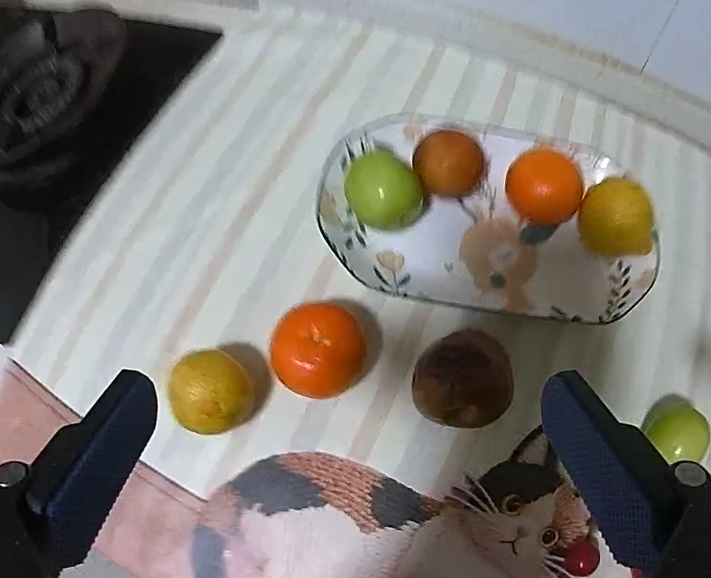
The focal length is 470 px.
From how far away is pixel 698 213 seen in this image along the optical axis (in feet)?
1.207

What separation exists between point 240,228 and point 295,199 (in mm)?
52

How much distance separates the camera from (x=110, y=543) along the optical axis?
11.39 inches

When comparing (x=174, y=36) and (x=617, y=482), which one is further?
(x=174, y=36)

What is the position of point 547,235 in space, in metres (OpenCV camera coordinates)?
(0.155, -0.040, 0.358)

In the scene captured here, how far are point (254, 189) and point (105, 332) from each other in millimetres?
175

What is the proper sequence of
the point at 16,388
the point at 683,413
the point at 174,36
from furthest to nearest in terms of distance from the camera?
the point at 174,36
the point at 16,388
the point at 683,413

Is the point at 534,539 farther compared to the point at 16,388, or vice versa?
the point at 16,388

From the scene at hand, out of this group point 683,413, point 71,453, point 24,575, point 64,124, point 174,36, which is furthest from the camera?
point 174,36

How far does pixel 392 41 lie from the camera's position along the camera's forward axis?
0.446 metres

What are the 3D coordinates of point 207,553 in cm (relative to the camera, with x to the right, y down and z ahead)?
(-10.3, 19.2, 28.9)

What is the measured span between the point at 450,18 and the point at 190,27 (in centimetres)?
29.9

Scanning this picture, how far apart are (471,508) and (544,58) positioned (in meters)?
0.407

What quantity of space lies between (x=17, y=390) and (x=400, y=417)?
1.062 feet

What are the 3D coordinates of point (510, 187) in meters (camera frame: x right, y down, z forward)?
(0.119, -0.075, 0.341)

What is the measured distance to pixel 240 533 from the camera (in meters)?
0.295

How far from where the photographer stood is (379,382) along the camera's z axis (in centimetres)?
33.1

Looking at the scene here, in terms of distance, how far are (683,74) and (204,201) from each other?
0.474 metres

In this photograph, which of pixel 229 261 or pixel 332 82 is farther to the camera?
pixel 332 82

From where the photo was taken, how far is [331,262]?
364 mm

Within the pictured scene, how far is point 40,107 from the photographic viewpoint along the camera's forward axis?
413 millimetres

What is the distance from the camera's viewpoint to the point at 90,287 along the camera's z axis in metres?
0.361

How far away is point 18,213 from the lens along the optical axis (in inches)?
15.22
